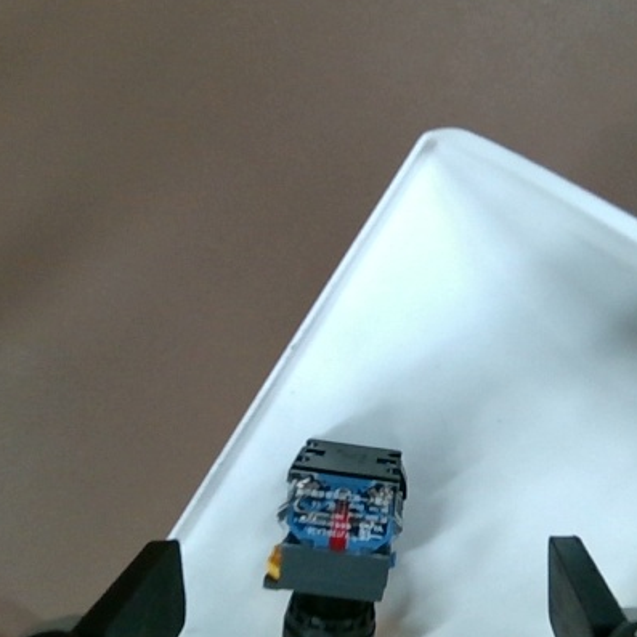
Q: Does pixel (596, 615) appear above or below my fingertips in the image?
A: Below
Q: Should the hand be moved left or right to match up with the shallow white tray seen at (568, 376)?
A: Right
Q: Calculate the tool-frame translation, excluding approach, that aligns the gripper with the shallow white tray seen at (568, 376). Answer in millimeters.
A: 66 millimeters to the right; 36 millimeters up
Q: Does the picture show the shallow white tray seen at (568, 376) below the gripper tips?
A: No
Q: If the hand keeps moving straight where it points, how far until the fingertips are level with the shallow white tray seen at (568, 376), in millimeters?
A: ~49 millimeters
